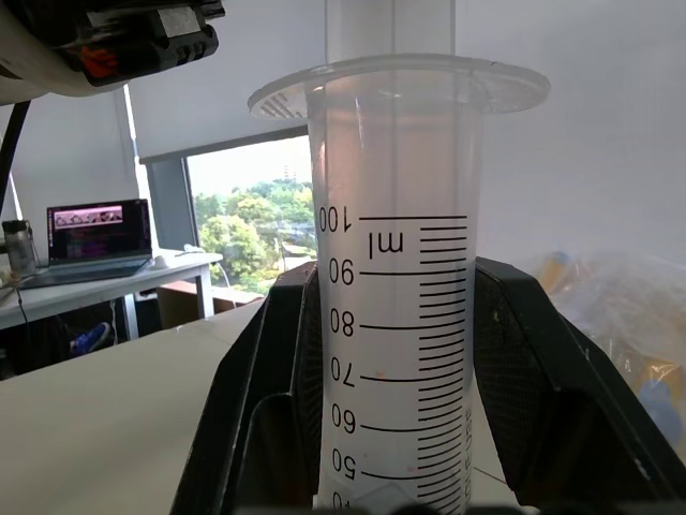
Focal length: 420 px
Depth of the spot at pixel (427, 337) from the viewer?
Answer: 0.079 m
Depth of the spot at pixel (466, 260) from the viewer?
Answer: 0.080 m
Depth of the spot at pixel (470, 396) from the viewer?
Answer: 0.088 m
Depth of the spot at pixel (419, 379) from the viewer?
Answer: 0.080 m
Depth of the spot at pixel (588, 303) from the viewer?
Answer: 0.410 m
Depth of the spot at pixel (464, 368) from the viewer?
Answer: 0.084 m
